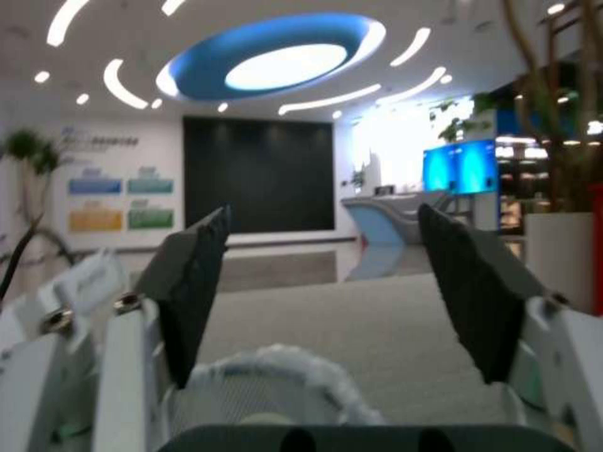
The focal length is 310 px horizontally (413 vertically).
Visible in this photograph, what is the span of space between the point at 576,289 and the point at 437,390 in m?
0.741

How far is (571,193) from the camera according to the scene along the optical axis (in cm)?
136.9

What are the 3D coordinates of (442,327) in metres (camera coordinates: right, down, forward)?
(0.764, 0.419, 1.646)

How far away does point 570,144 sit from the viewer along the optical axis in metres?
1.383

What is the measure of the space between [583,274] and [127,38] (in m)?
5.302

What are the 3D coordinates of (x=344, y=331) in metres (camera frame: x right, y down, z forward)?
(0.234, 0.442, 1.683)

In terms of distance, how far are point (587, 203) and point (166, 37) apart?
4889mm

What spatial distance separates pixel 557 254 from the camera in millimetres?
1300

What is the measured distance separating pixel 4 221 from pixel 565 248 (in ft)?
23.123

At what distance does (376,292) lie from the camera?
253.2 cm

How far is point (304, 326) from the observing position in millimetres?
1762

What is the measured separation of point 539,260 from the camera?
136.6 cm

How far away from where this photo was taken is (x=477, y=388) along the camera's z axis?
1.054m

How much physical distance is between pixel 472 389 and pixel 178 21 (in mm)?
4579

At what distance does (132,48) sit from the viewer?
455.8 centimetres

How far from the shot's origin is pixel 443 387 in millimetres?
1076

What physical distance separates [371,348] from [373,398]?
0.422m

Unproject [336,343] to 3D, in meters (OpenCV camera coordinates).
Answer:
(0.169, 0.443, 1.509)
